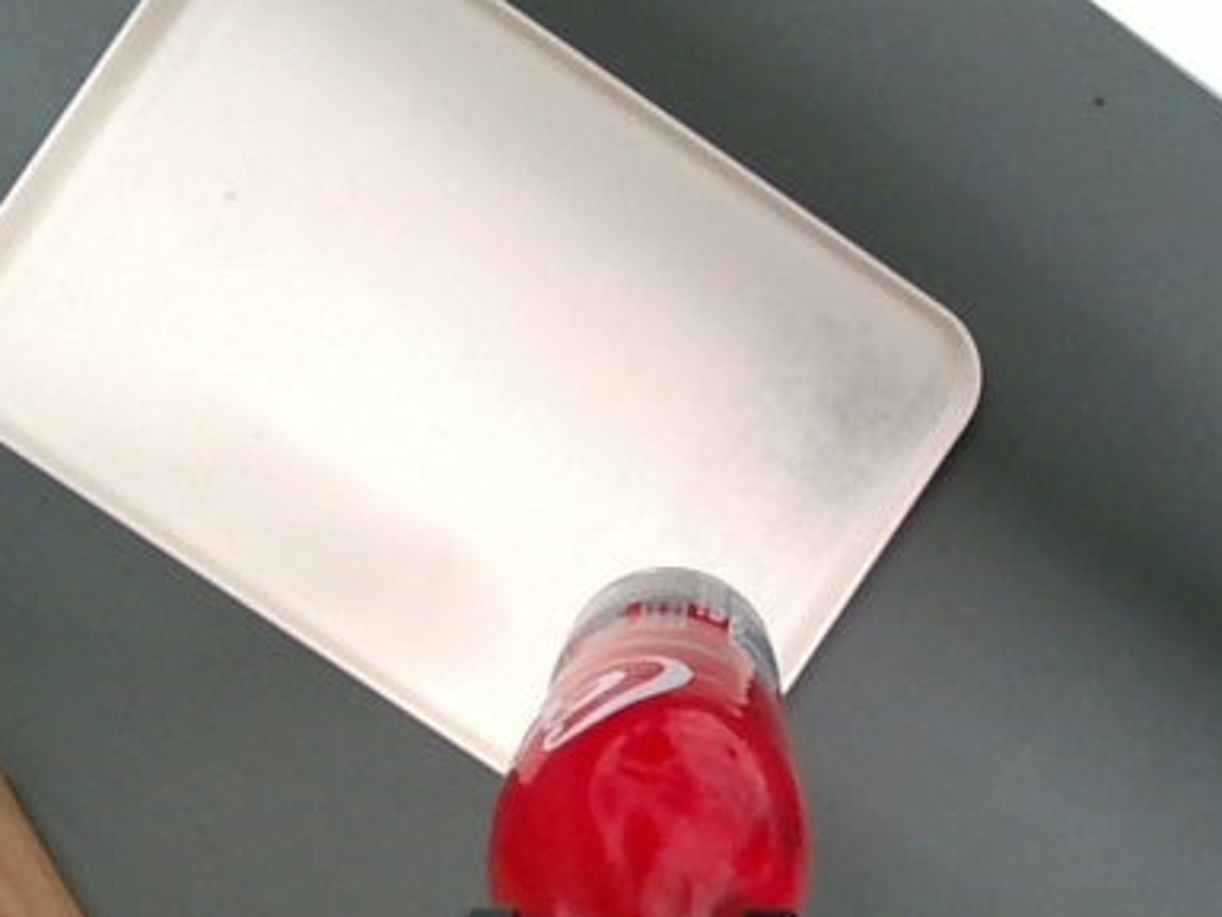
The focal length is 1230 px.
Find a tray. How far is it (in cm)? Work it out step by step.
Pixel: (361, 294)
Edge pixels: (73, 99), (828, 620)
Apparent size = sqrt((828 - 73)^2 + (620 - 99)^2) = 917 px
Physical size: about 38.7 cm
Distance from the camera = focal length * physical size / apparent size = 1230 * 38.7 / 917 = 51.9 cm
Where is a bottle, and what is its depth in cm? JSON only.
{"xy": [650, 803], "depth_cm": 16.1}
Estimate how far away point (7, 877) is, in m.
0.486
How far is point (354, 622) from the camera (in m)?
0.520
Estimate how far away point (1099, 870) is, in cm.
54.3
